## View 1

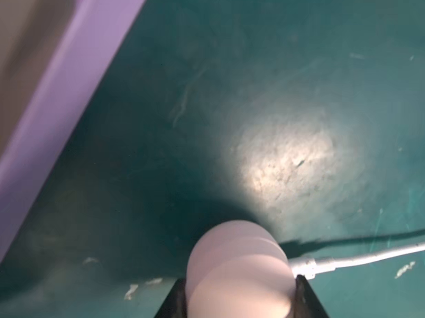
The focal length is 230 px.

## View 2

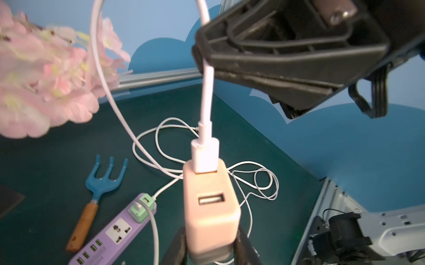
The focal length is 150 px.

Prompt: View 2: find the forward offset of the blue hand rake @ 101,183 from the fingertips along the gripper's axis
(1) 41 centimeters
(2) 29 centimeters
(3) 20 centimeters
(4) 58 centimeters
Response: 3

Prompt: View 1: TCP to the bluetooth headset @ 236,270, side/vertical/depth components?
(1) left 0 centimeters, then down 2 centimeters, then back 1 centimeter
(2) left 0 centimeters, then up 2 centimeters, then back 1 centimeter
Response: 2

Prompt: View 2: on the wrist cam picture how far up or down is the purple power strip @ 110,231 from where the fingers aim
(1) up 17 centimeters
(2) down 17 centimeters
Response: 2

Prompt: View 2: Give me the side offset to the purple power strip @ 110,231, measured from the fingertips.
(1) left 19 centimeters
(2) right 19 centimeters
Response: 1

